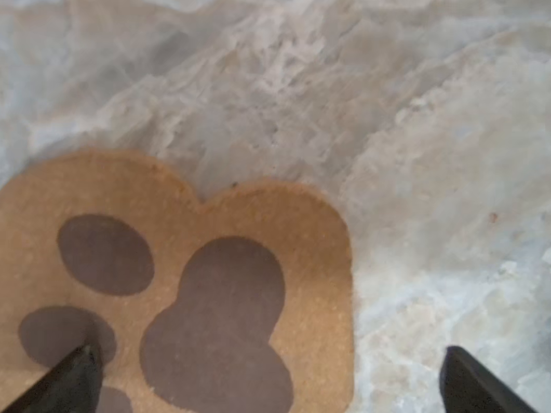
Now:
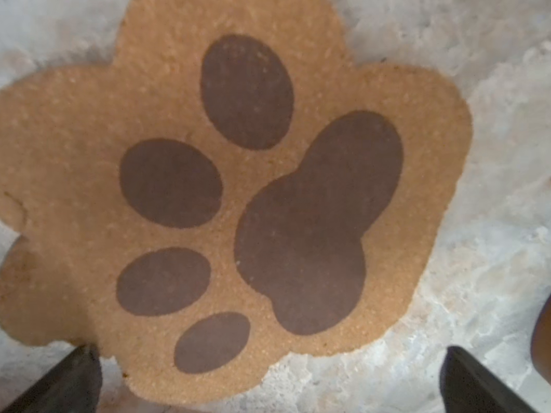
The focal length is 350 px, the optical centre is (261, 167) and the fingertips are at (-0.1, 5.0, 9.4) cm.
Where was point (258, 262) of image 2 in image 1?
[172, 383]
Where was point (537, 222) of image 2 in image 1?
[499, 259]
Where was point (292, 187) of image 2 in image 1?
[178, 315]
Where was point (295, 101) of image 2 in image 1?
[151, 248]
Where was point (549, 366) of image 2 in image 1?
out of view
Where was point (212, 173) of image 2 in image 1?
[99, 322]
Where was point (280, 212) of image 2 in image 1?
[176, 338]
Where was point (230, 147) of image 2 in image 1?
[107, 298]
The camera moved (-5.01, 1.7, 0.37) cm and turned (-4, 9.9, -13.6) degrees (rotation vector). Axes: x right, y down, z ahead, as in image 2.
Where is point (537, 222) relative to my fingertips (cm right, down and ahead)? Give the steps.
Match in image 1: (499, 259)
Lens distortion: small
With the camera's turn undone = (499, 259) rotated by (4, -9.9, 13.6) degrees = (394, 267)
Parallax in x = 394 - 537 = -143 px
Pixels from centre = 394 - 261 = 133 px
Depth = (focal length × move right - pixels from centre × move ahead) / parallax = (350 × (-5.01) - 133 × 0.37) / (-143) = (-1753.5 - 49.21) / (-143) = -1802.71 / (-143) = 12.6 cm
Right of the camera = (x - centre x) × depth / focal length = (537 - 261) × 12.6 / 350 = 9.9 cm
Down from the camera = (y - centre y) × depth / focal length = (222 - 167) × 12.6 / 350 = 2.0 cm
Offset = (right, down, depth) - fingertips = (9.9, 2.0, 12.6) - (-0.1, 5.0, 9.4) = (10.0, -3.0, 3.2) cm
Would the fingertips close on that exact spot? no
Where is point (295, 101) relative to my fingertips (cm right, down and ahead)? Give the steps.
Match in image 1: (151, 248)
Lens distortion: small
With the camera's turn undone = (151, 248) rotated by (4, -9.9, 13.6) degrees = (68, 191)
Parallax in x = 68 - 295 = -227 px
Pixels from centre = 68 - 261 = -193 px
Depth = (focal length × move right - pixels from centre × move ahead) / parallax = (350 × (-5.01) - (-193) × 0.37) / (-227) = (-1753.5 - (-71.41)) / (-227) = -1682.09 / (-227) = 7.4 cm
Right of the camera = (x - centre x) × depth / focal length = (295 - 261) × 7.4 / 350 = 0.7 cm
Down from the camera = (y - centre y) × depth / focal length = (101 - 167) × 7.4 / 350 = -1.4 cm
Offset = (right, down, depth) - fingertips = (0.7, -1.4, 7.4) - (-0.1, 5.0, 9.4) = (0.8, -6.4, -2.0) cm
Would the fingertips close on that exact spot? no
